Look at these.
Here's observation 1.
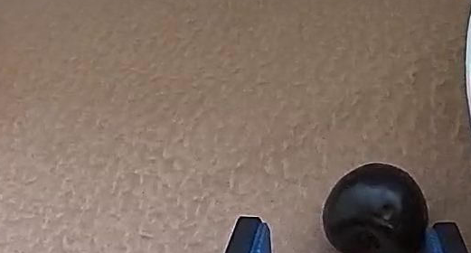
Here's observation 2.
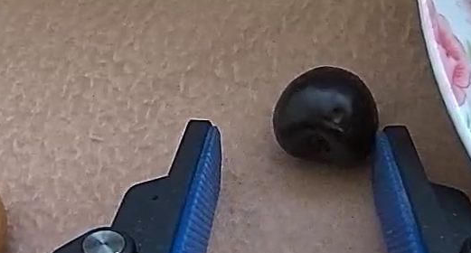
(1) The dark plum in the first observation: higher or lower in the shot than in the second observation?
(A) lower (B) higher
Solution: (A) lower
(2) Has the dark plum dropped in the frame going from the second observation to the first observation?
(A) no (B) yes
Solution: (B) yes
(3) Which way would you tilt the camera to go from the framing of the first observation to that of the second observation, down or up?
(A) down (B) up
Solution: (A) down
